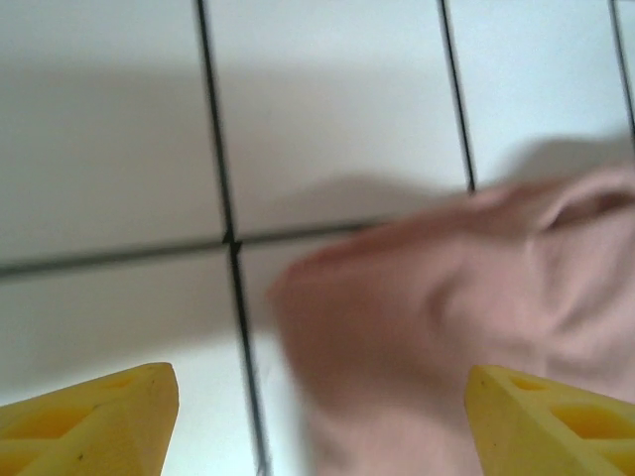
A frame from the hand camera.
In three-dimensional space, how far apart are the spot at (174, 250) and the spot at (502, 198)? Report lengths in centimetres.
13.0cm

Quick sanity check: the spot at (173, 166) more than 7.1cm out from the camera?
Yes

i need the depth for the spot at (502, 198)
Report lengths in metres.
0.162m

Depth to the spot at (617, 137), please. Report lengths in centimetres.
18.6cm

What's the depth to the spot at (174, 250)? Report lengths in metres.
0.127m

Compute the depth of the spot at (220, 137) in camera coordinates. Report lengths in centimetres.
13.4cm

